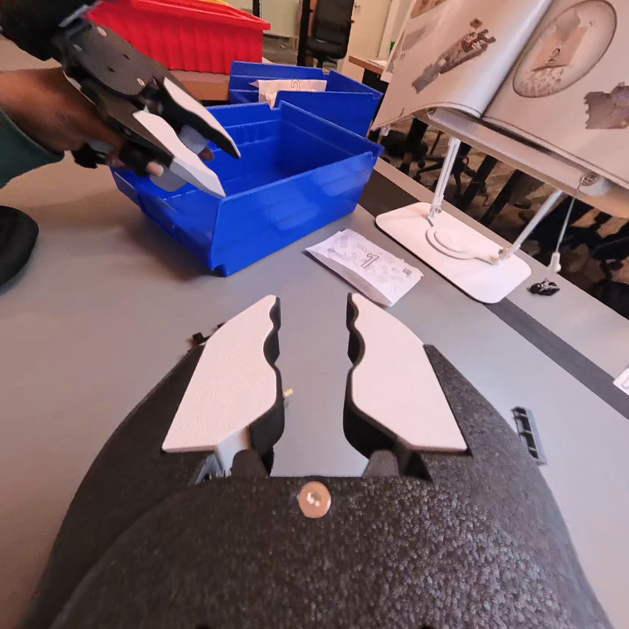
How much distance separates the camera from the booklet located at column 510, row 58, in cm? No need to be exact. 26 centimetres
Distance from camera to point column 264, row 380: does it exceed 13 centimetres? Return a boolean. false
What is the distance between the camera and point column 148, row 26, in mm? 537 millimetres
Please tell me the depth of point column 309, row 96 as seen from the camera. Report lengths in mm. 526 millimetres
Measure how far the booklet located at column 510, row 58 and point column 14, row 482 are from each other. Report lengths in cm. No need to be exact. 54 centimetres
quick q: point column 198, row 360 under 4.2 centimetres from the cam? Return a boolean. false
